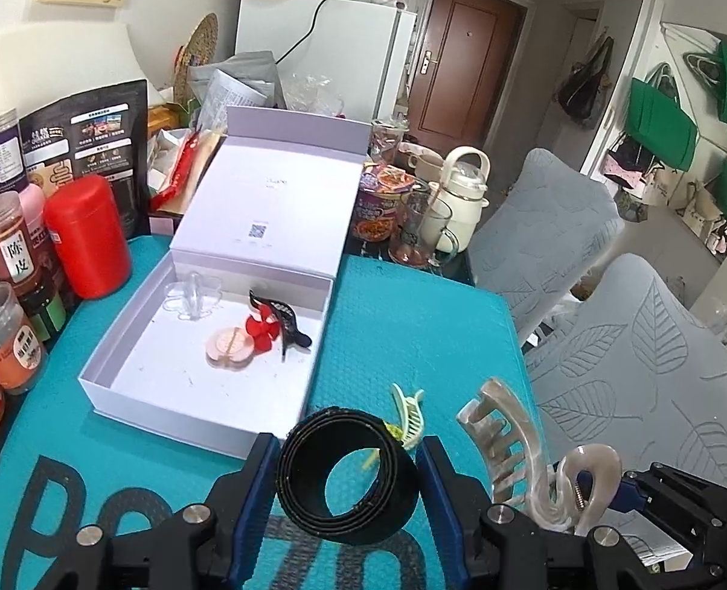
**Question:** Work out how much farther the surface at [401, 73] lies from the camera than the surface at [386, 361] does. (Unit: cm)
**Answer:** 51.0

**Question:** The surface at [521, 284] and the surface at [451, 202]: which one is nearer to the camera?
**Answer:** surface at [451, 202]

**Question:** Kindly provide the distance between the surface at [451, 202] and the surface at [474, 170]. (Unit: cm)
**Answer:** 7.7

